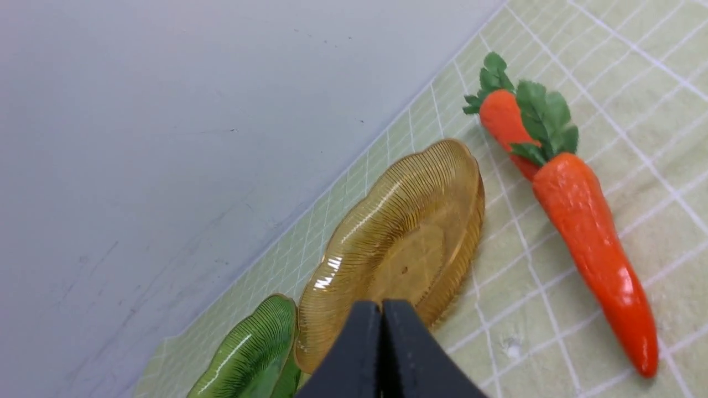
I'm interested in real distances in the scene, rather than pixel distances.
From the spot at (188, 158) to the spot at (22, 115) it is 262 millimetres.
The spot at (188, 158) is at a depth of 854 millimetres.
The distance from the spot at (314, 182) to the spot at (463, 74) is 331 millimetres.
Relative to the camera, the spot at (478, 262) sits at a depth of 404 millimetres.
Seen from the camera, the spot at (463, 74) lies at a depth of 671 millimetres.
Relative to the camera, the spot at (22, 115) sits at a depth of 808 millimetres.
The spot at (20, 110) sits 804 millimetres from the camera.
